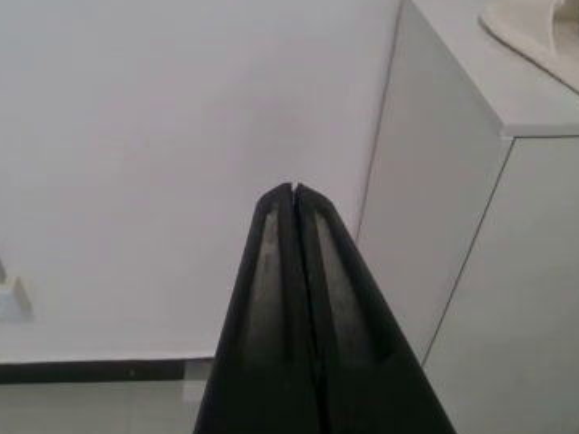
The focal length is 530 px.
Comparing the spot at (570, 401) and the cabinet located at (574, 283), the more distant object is the spot at (570, 401).
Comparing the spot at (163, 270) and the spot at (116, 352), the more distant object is the spot at (116, 352).
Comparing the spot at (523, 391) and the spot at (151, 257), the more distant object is the spot at (151, 257).
